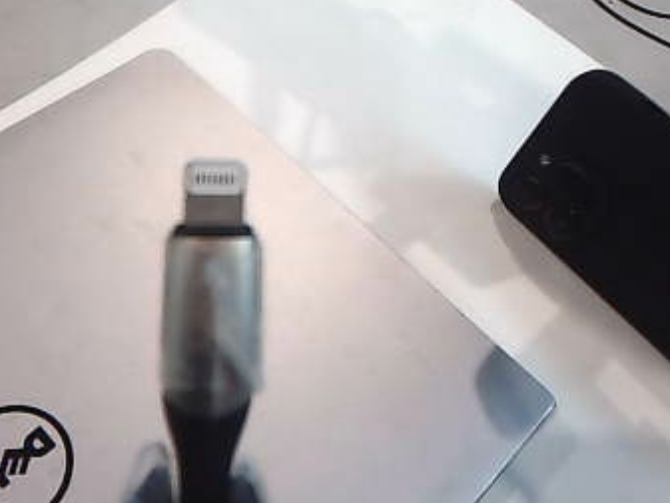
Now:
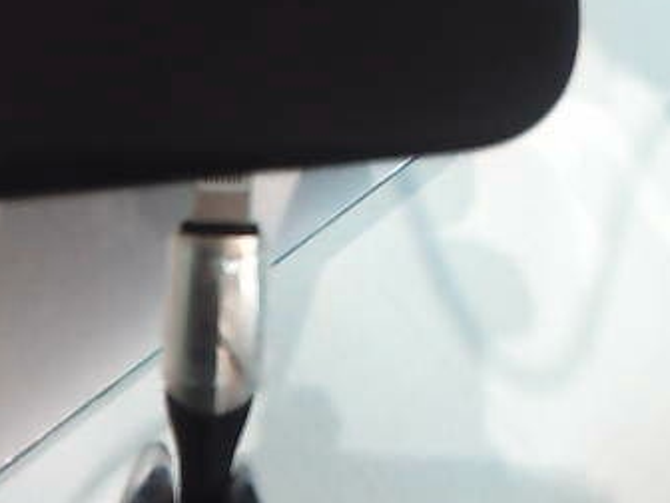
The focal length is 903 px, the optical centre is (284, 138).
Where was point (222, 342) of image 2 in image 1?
moved
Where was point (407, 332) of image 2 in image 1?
out of view
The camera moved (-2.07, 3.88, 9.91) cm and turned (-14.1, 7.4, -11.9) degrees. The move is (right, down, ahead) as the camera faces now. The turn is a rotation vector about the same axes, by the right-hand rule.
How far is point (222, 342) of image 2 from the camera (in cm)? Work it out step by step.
In image 1: it moved, so can't triangulate
Estimated depth ≈ 9.3 cm
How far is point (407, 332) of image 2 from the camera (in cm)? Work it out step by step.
In image 1: out of view, so can't triangulate
Estimated depth ≈ 24.3 cm
